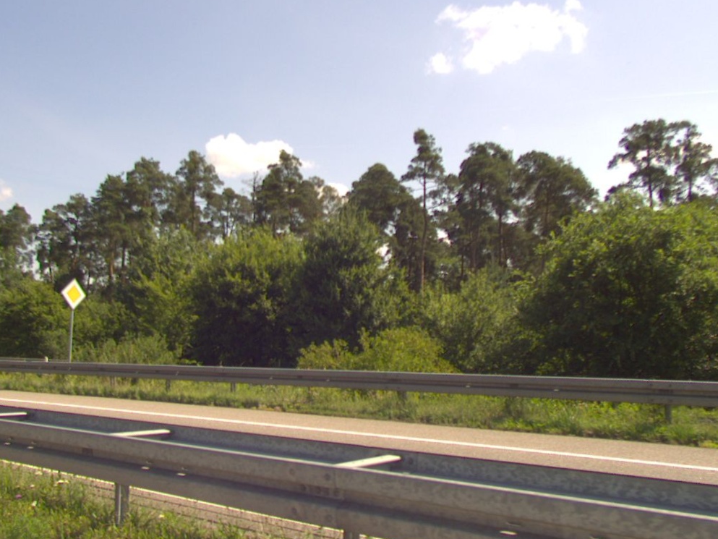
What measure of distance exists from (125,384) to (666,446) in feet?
39.4

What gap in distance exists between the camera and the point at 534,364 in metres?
34.0

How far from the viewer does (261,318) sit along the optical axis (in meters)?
36.1

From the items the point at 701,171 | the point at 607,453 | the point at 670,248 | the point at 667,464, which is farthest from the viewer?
the point at 701,171

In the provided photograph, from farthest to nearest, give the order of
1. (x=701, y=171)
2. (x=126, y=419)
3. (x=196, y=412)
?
(x=701, y=171)
(x=196, y=412)
(x=126, y=419)

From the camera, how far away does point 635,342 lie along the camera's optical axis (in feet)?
93.5

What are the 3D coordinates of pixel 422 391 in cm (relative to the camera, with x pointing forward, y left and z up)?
(1147, -98, -187)

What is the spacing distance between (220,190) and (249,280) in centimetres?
3810

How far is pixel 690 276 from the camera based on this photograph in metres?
27.1

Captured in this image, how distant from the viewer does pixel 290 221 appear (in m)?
61.5

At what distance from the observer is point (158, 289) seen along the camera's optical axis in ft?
131

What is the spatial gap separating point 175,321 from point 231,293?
512 cm

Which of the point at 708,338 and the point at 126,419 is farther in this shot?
the point at 708,338

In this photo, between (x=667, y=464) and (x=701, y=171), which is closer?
(x=667, y=464)

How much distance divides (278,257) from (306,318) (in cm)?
387

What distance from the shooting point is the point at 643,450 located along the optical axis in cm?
855

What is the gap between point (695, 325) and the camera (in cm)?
2907

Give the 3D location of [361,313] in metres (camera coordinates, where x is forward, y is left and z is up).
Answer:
(33.46, -0.06, -1.99)

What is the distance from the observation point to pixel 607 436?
31.3 ft

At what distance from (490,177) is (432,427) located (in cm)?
4700

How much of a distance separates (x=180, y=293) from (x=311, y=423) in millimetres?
30616

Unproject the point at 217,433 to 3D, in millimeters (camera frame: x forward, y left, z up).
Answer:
(10181, 2057, -2312)

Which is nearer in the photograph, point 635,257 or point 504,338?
point 635,257
